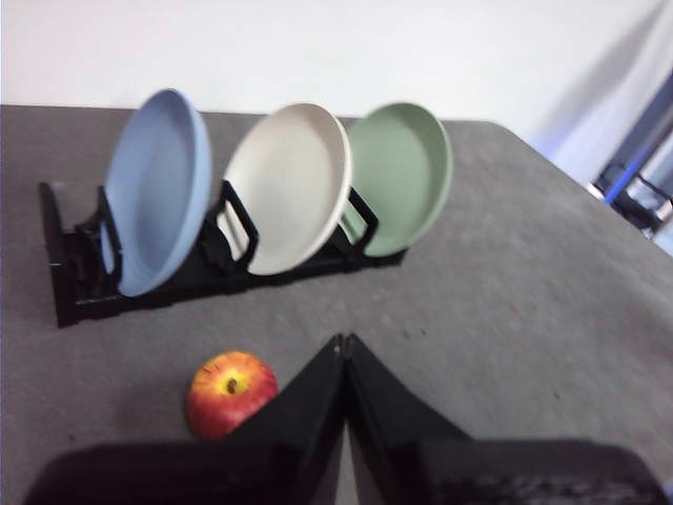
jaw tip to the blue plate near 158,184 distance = 17 in.
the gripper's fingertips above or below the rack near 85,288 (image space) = Below.
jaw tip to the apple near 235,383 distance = 11 in.
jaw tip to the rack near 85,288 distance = 17 in.
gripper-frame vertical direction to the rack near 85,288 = Down.
